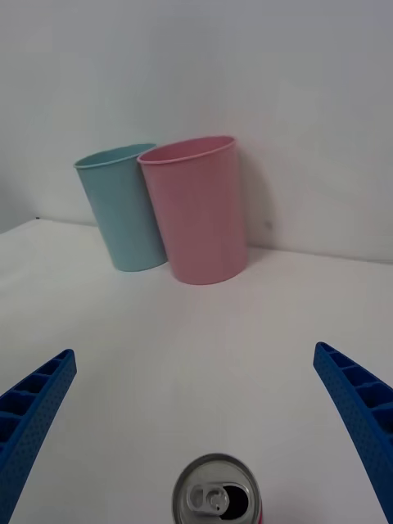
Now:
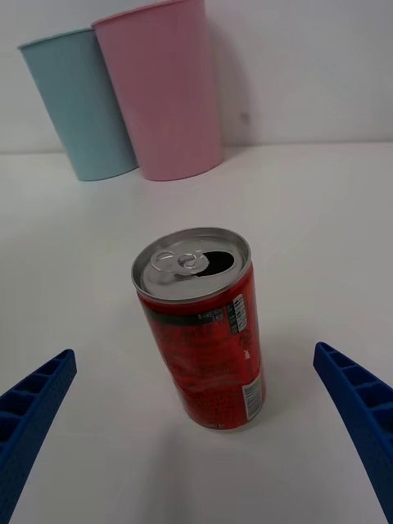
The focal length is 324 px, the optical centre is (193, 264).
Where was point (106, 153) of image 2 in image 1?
[142, 250]
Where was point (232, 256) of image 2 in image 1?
[246, 496]
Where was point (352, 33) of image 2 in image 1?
[366, 175]
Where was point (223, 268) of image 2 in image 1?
[240, 513]
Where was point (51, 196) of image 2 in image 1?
[90, 285]
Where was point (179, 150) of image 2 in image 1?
[208, 261]
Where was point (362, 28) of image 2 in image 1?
[374, 173]
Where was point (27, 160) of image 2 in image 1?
[68, 230]
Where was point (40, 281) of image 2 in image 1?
[82, 396]
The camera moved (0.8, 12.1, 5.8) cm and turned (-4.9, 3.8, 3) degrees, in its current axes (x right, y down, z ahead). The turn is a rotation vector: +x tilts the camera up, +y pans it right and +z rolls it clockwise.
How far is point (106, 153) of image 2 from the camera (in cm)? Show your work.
In image 1: (142, 250)
Lens distortion: small
Without the rotation = (142, 250) rotated by (4.9, -3.8, -3) degrees = (118, 225)
Parallax in y = 225 − 153 = 72 px
Pixels from centre = 225 − 264 = -39 px
Depth = (focal length × move down − pixels from centre × move ahead) / parallax = (324 × 12.1 − (-39) × 5.8) / 72 = (3920.4 − (-226.2)) / 72 = 4146.6 / 72 = 57.6 cm
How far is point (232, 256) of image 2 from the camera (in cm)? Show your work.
In image 1: (246, 496)
Lens distortion: too large to triangulate
Depth ≈ 13.8 cm
